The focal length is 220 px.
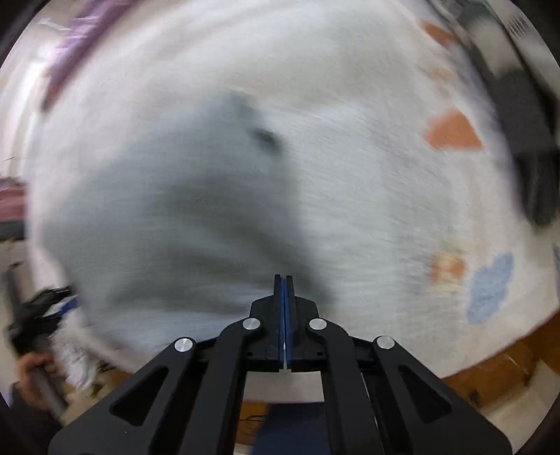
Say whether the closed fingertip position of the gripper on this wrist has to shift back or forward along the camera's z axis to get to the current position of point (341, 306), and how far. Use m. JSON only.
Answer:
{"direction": "forward", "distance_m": 0.086}

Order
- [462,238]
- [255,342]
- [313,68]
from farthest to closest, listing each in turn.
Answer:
[313,68], [462,238], [255,342]

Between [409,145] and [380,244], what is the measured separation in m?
0.11

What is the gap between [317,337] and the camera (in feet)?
0.24

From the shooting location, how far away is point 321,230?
216 mm

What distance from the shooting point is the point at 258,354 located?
2.71 inches

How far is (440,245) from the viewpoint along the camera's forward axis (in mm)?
183

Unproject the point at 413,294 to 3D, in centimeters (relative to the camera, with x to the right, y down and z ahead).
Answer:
(14.4, 7.2, 19.3)

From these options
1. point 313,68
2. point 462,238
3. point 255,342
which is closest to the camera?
point 255,342

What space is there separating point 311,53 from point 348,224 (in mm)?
223

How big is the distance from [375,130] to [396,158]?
0.124ft

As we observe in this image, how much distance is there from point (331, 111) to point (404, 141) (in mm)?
87

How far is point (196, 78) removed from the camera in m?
0.25

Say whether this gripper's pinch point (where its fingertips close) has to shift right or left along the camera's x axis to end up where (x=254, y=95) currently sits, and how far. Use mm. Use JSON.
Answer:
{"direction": "left", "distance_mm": 33}

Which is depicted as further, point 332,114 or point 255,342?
point 332,114

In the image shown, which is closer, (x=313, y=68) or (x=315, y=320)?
(x=315, y=320)

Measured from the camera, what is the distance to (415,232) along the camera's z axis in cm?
19.1

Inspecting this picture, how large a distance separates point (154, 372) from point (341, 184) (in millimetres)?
212

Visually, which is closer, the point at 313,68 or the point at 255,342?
the point at 255,342

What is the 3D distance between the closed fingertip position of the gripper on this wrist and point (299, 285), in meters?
0.09

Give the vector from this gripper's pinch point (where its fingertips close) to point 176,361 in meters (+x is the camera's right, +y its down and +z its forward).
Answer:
(-0.038, 0.011, -0.070)

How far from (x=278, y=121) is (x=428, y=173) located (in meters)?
0.17

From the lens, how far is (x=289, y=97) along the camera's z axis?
0.724ft

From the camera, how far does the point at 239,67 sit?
0.24m

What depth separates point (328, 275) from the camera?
21.6 cm

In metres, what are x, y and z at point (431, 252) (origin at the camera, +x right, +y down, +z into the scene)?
(0.160, 0.026, 0.186)

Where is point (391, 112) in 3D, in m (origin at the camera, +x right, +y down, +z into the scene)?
(0.123, -0.128, 0.190)
